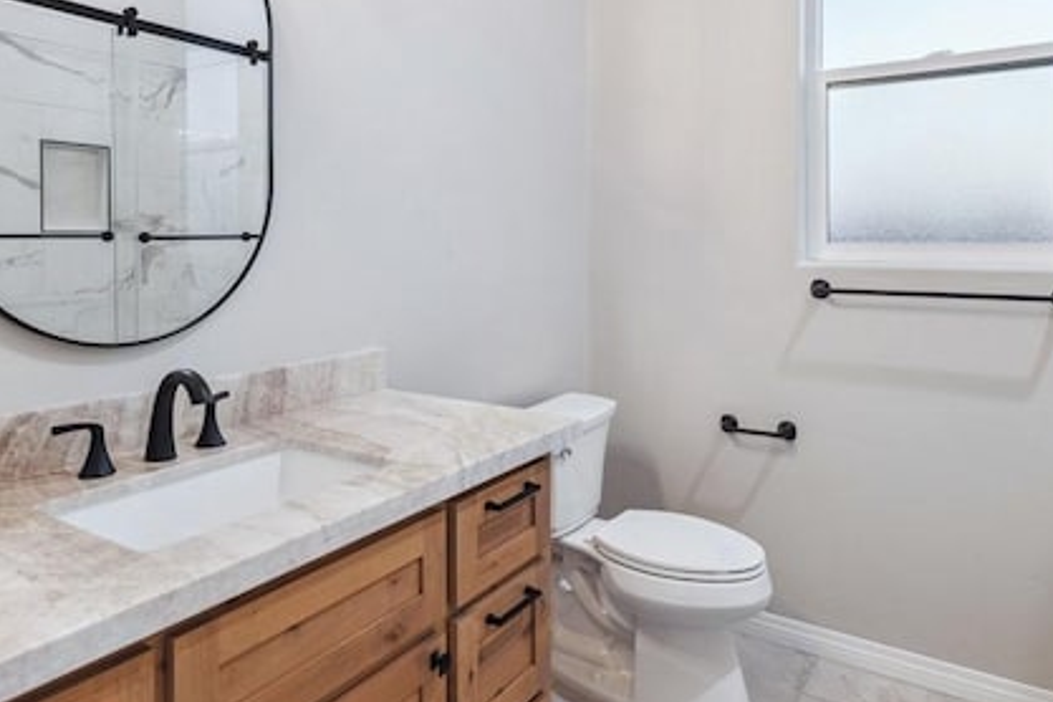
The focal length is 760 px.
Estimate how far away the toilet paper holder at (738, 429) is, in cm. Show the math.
Opposite edges: (719, 423), (797, 433)
Real size ≈ 24.1 cm
Apparent size = √((797 − 719)² + (433 − 423)²) = 79 px
Depth = focal length × real size ÷ apparent size = 760 × 24.1 ÷ 79 = 231.8 cm
